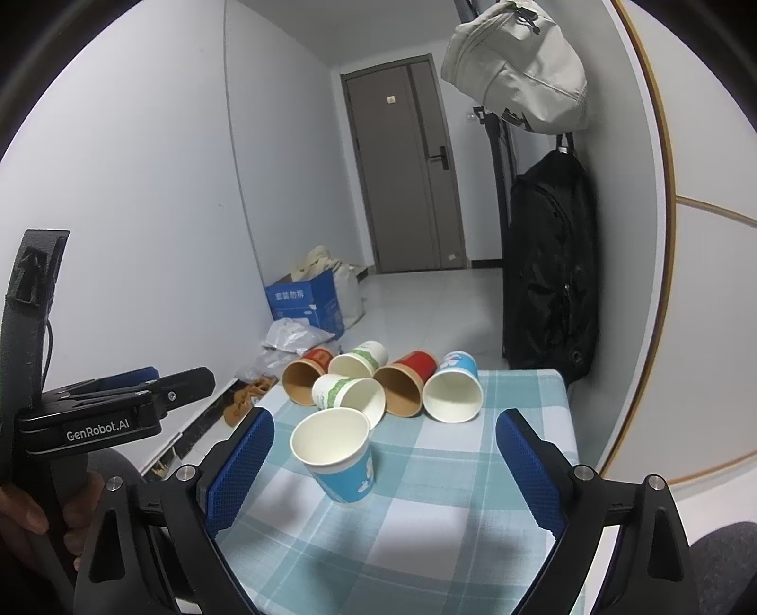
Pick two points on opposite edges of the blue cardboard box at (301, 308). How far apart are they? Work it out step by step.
Actual size ~ 34.5 cm
Endpoints: (272, 315), (337, 301)
Size in the image = sqrt((337 - 272)**2 + (315 - 301)**2) = 66 px
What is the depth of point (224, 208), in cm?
109.6
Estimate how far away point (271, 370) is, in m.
1.122
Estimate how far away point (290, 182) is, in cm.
155.9
